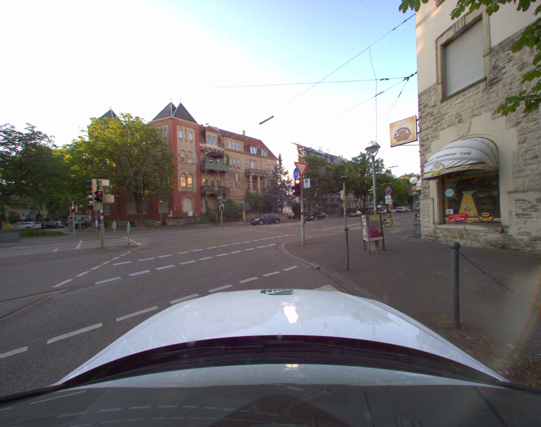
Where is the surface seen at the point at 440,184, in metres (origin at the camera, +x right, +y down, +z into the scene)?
(6.26, -1.03, 7.62)

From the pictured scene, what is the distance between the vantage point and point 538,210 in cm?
516

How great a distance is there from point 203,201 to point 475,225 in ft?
112

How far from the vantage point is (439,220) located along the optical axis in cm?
764

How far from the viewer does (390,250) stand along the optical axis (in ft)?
22.6

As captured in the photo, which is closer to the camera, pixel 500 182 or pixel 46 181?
pixel 500 182

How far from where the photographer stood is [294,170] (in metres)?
10.1

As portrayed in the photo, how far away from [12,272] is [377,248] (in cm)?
1156

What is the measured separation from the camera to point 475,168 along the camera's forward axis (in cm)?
585

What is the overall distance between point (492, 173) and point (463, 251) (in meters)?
2.58

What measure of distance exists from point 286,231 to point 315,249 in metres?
8.57

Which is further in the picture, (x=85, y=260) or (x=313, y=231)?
(x=313, y=231)

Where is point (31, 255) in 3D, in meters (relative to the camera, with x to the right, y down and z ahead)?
(-10.33, 1.84, 8.62)

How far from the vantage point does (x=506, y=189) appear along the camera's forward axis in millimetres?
5771

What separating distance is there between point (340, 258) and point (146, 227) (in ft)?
101

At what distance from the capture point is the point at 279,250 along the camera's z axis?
333 inches

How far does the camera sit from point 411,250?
6.63 m

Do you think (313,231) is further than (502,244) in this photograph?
Yes

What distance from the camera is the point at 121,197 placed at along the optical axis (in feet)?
111

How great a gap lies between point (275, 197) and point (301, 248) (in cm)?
2972

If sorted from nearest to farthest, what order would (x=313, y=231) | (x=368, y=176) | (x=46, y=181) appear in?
(x=313, y=231) < (x=46, y=181) < (x=368, y=176)

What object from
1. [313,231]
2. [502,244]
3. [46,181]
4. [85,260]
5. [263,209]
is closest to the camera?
[502,244]

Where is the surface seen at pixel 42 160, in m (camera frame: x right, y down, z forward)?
(-22.50, -4.93, 19.66)
